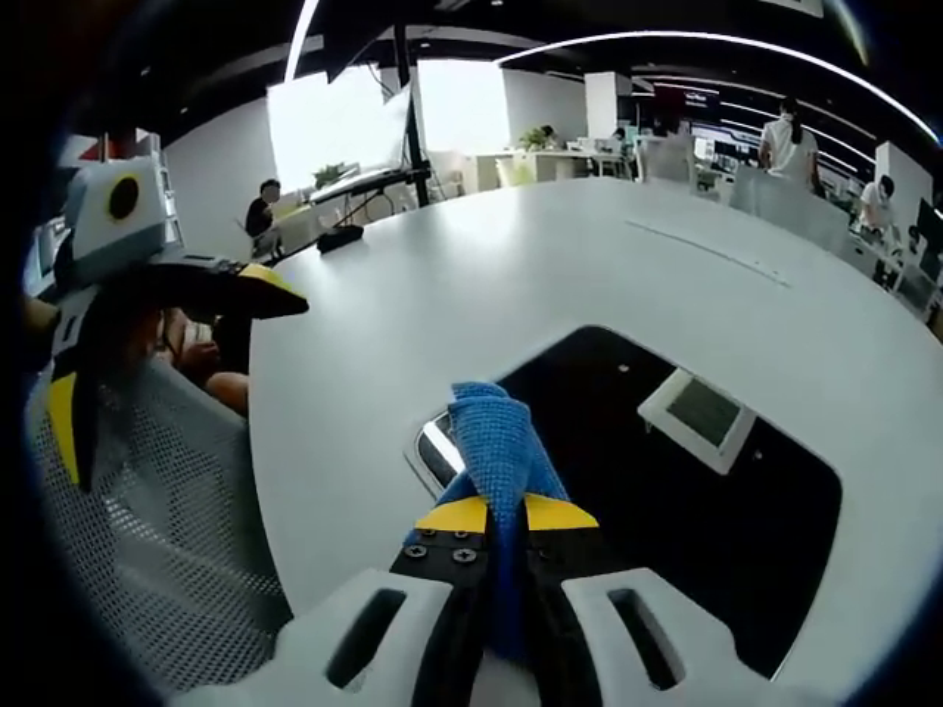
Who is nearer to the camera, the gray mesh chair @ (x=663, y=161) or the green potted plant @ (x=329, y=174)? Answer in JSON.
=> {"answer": "gray mesh chair"}
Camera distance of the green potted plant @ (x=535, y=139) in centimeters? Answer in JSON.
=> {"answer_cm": 367.4}
